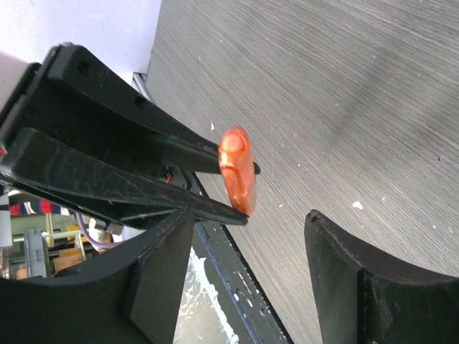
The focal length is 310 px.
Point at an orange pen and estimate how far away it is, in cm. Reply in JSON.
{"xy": [237, 165], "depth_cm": 13.8}
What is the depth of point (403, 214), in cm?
25.1
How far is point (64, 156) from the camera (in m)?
0.141
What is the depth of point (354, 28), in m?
0.276
